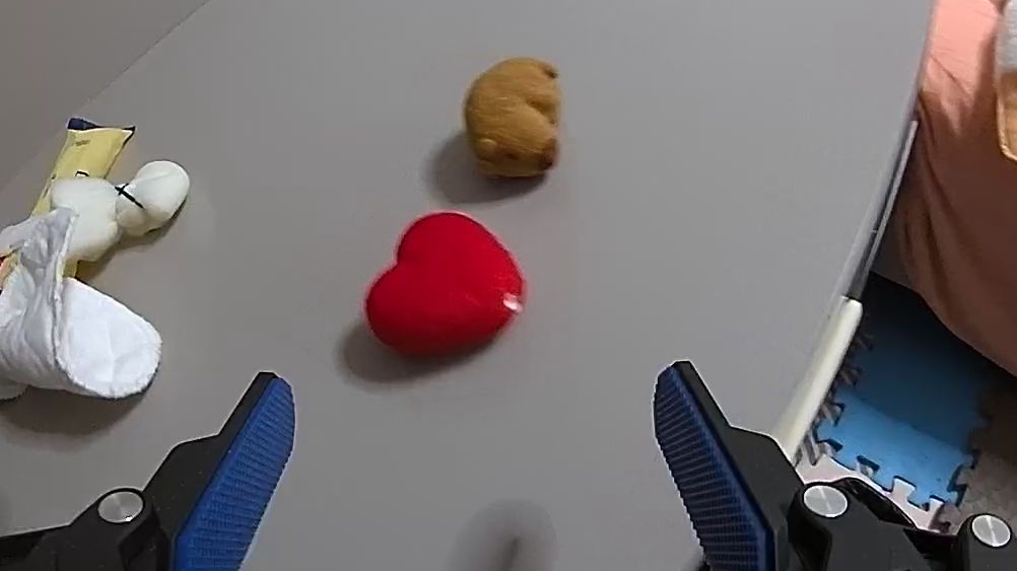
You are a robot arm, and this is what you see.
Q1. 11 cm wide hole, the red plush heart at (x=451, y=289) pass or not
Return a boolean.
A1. true

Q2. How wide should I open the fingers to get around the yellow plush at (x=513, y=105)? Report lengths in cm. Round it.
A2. 3 cm

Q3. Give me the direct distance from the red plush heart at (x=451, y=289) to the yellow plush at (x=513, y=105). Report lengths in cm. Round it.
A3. 7 cm

